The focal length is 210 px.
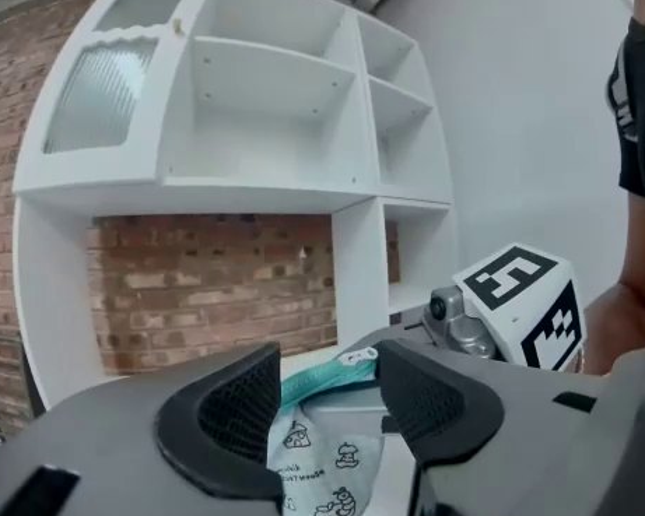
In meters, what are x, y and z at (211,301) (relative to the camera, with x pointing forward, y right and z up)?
(0.583, -0.323, -0.131)

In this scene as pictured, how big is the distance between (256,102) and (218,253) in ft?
1.496

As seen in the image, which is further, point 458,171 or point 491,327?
point 458,171

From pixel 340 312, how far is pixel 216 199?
453 millimetres

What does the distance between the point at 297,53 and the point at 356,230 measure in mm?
443

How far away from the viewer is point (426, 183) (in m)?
0.612

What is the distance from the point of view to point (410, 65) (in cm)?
56.6

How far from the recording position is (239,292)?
617mm

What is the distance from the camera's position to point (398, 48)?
1.795 feet

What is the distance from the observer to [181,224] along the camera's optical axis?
54.0 centimetres

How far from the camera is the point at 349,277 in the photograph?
0.567 metres

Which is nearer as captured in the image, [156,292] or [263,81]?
[263,81]

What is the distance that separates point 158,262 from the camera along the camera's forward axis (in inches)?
20.33

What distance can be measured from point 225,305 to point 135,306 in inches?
10.52

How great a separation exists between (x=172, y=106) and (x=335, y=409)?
473 millimetres

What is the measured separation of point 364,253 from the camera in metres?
0.496

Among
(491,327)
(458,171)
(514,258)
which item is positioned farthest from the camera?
(458,171)

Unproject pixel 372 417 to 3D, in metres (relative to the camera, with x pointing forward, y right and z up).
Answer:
(0.110, 0.029, -0.096)

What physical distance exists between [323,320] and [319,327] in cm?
2.8

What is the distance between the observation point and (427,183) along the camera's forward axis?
1.991ft

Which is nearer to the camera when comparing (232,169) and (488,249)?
(232,169)

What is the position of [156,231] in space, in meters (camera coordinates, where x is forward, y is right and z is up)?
(0.510, -0.472, 0.067)

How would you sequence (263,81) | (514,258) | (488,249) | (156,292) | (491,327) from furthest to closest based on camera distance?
(488,249) > (156,292) > (263,81) > (514,258) > (491,327)
